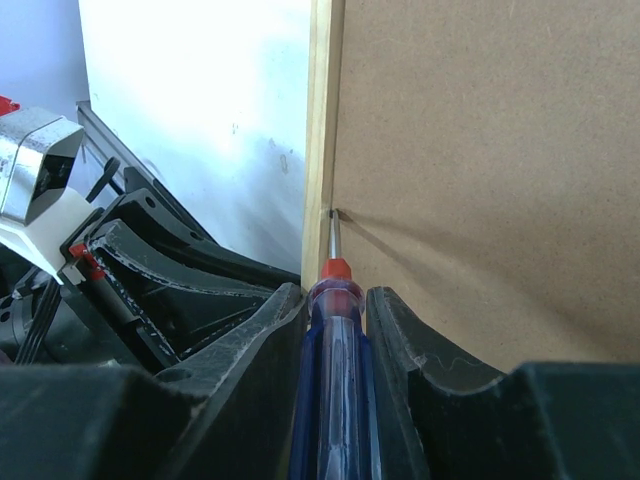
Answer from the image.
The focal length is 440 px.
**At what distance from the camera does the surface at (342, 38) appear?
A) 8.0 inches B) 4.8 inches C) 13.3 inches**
A

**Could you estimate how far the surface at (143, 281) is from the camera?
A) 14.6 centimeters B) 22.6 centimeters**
B

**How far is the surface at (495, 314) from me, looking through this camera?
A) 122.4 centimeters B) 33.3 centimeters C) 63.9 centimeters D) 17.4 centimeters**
D

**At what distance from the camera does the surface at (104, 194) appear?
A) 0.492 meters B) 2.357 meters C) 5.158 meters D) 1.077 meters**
A

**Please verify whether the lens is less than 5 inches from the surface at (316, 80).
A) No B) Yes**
A

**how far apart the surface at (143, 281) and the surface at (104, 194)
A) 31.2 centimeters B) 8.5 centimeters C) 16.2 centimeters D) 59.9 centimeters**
A

